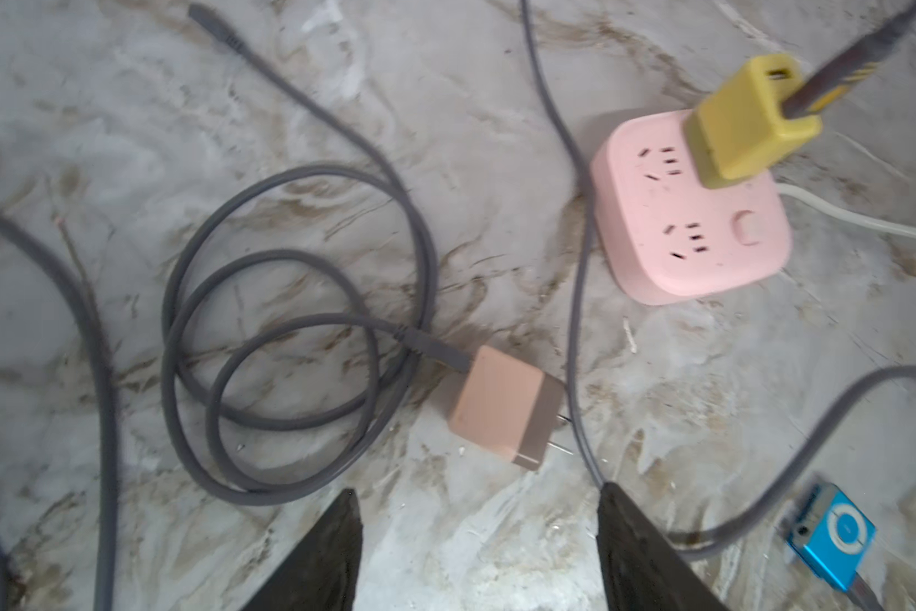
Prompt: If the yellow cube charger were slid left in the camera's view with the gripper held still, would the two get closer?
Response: yes

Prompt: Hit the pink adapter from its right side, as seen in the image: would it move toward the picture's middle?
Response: yes

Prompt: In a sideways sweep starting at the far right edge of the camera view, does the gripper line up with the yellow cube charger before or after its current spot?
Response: before

